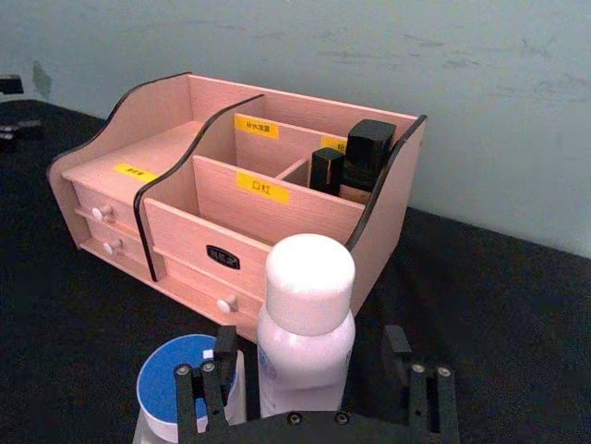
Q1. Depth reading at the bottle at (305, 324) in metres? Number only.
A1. 0.138

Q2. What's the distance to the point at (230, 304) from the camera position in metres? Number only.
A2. 0.283

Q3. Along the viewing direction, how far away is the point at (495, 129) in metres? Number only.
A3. 0.373

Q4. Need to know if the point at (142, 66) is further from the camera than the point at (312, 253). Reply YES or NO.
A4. YES.

